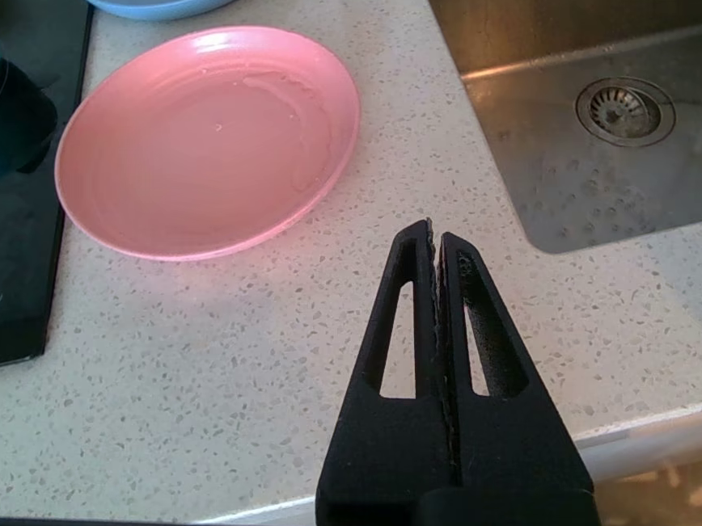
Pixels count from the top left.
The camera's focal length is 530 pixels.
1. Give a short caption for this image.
Robot gripper near a pink plate
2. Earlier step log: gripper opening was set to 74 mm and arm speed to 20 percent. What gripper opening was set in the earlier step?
The gripper opening was set to 74 mm.
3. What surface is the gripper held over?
It is over a pale, speckled countertop.
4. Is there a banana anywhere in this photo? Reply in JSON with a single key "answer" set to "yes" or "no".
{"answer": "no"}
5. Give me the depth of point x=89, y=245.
35.2 cm.
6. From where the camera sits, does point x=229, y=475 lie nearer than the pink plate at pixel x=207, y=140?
Yes.
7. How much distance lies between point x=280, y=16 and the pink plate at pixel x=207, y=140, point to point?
13.9 cm.
